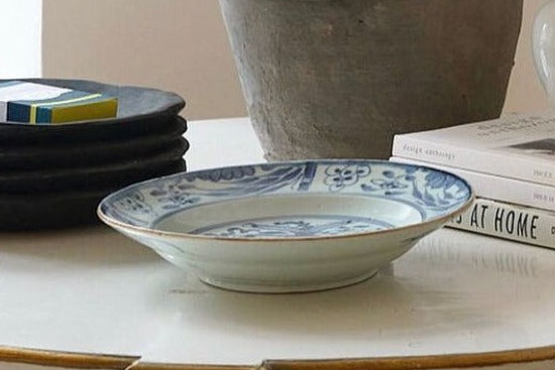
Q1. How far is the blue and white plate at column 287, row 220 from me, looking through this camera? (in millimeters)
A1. 1940mm.

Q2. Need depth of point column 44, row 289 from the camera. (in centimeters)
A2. It's roughly 189.0cm from the lens.

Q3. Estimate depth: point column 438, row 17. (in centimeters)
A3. Estimated at 215.9cm.

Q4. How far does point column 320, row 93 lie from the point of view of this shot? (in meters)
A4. I'd say 2.166m.

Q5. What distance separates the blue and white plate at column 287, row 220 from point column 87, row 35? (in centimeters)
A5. The distance is about 66.3cm.

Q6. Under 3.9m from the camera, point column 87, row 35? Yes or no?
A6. Yes

